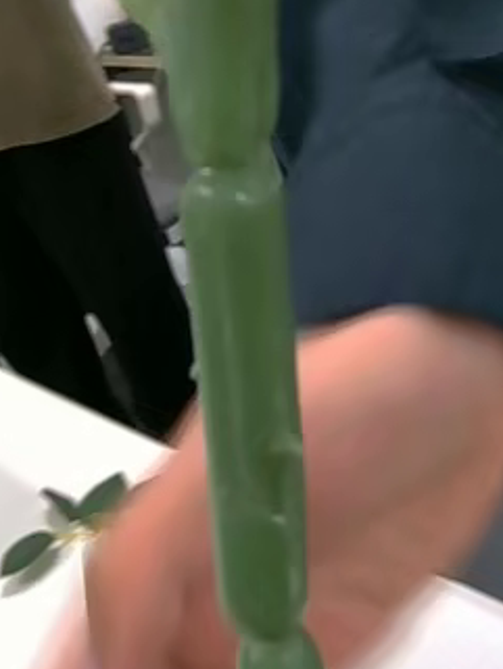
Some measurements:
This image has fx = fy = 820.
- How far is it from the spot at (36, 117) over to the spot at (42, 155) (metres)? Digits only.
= 0.062
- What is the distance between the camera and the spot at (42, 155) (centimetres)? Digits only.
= 134.9
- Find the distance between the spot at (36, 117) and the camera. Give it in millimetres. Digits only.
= 1318
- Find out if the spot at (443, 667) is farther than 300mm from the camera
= yes
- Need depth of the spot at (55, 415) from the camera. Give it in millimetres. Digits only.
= 759
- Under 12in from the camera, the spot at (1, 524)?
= no
